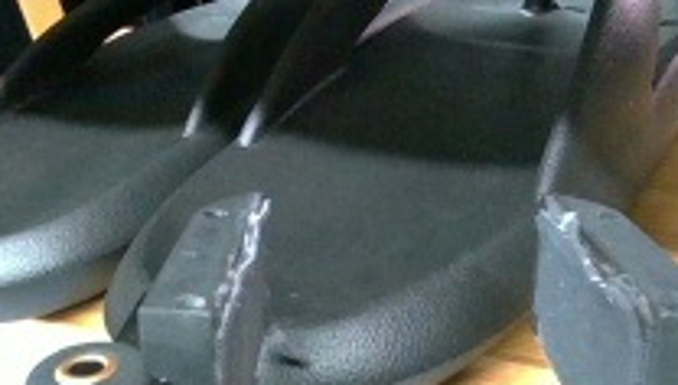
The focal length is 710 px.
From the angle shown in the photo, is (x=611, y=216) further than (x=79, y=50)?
No

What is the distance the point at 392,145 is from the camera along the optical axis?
186 mm

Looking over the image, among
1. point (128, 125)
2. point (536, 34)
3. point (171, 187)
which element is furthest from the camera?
point (536, 34)

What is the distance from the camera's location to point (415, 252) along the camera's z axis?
0.14 meters

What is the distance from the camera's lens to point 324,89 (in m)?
0.23

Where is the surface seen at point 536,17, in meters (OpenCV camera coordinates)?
(0.073, -0.064, 0.262)

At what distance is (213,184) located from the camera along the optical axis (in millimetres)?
181

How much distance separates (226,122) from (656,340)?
0.15 m

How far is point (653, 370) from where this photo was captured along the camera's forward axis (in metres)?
0.07

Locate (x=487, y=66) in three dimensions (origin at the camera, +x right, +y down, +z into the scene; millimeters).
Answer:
(47, -40, 226)

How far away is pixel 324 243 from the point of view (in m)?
0.15

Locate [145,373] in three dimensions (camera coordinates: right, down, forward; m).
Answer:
(-0.019, 0.018, 0.069)

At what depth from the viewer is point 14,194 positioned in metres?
0.18

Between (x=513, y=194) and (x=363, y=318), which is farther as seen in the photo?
(x=513, y=194)

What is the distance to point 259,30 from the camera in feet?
0.71

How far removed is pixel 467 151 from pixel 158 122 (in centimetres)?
9.3

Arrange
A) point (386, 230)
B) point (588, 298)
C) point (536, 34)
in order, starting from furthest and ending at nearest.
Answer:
point (536, 34)
point (386, 230)
point (588, 298)

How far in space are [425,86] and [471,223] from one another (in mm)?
82

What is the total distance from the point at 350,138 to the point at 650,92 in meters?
0.08

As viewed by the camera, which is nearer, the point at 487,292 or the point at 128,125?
the point at 487,292

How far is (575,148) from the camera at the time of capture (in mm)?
137

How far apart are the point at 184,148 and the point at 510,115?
0.290 ft

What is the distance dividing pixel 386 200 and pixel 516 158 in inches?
1.37
